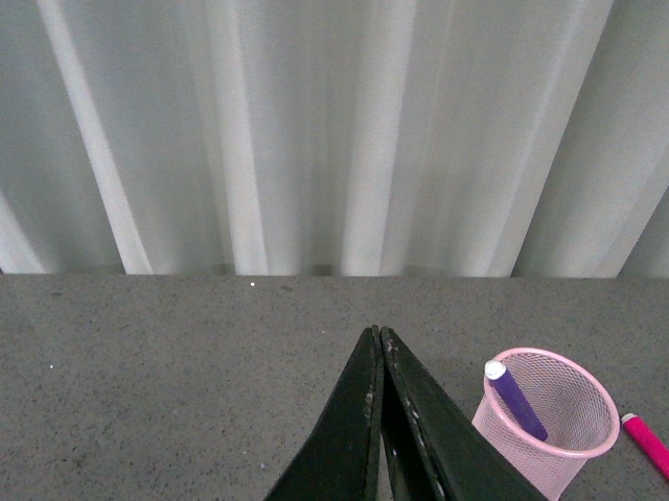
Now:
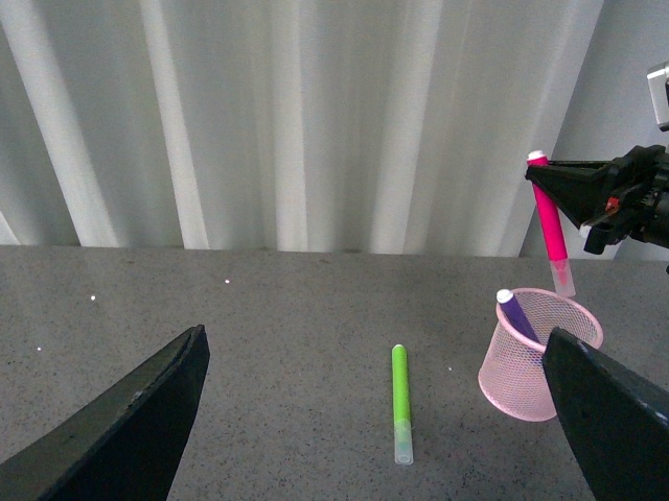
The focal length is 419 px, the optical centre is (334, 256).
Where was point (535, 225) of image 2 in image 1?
[530, 241]
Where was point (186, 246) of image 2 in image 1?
[127, 271]
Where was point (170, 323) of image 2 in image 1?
[93, 379]
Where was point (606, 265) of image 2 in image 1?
[610, 285]
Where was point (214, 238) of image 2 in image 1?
[158, 261]
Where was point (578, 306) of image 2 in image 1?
[586, 373]
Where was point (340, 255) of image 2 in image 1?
[306, 279]
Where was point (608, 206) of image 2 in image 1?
moved
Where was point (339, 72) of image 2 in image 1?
[294, 67]
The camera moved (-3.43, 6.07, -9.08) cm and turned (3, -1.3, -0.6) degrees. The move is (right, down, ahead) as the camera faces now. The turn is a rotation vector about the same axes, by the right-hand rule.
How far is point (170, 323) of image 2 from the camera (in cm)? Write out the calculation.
In image 1: (93, 379)
Lens distortion: small
With the camera's turn undone = (93, 379) rotated by (-3, 1.3, 0.6) degrees = (100, 399)
Parallax in y = 399 - 323 = 76 px
Pixels from centre = 399 - 256 = 143 px
Depth = (focal length × move down - pixels from centre × move ahead) / parallax = (419 × 6.07 - 143 × (-9.08)) / 76 = (2543.33 - (-1298.44)) / 76 = 3841.77 / 76 = 50.5 cm
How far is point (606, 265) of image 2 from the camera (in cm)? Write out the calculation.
In image 1: (610, 285)
Lens distortion: small
With the camera's turn undone = (610, 285) rotated by (-3, 1.3, 0.6) degrees = (625, 311)
Parallax in y = 311 - 265 = 46 px
Pixels from centre = 311 - 256 = 55 px
Depth = (focal length × move down - pixels from centre × move ahead) / parallax = (419 × 6.07 - 55 × (-9.08)) / 46 = (2543.33 - (-499.4)) / 46 = 3042.73 / 46 = 66.1 cm
